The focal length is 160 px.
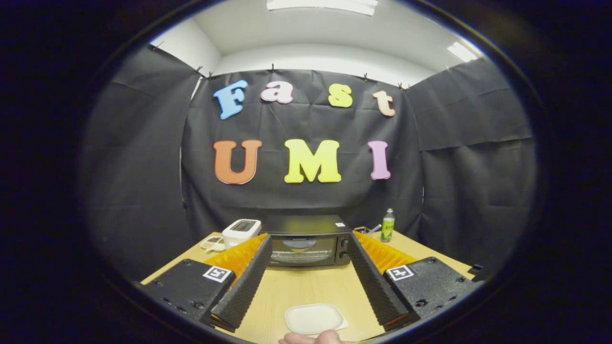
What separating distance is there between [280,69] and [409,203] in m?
1.569

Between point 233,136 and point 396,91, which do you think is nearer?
point 233,136

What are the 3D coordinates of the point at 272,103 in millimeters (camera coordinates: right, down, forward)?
(-255, -582, 933)

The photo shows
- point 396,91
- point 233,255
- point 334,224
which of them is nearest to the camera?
point 233,255

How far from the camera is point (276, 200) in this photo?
87.9 cm

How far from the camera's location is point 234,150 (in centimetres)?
88.2

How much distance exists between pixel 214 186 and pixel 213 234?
33.7 centimetres

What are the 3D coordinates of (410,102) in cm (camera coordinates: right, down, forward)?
(93.7, -80.8, 105.7)

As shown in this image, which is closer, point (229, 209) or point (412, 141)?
point (229, 209)

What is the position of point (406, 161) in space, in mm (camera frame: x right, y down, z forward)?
(730, -145, 1022)

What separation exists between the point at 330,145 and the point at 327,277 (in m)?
0.841

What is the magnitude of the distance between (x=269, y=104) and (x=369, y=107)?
745mm

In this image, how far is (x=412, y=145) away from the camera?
1030 mm

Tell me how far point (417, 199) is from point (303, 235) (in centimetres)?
99.7

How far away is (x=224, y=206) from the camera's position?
83.0 cm

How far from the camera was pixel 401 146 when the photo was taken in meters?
1.038

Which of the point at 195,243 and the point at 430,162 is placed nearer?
the point at 195,243

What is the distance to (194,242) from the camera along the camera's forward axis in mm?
786

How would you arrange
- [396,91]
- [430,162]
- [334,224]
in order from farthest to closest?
[396,91]
[430,162]
[334,224]

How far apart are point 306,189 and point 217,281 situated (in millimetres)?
864

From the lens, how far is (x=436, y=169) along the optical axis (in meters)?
0.878

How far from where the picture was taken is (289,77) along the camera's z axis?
0.963 metres

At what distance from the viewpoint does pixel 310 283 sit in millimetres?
394
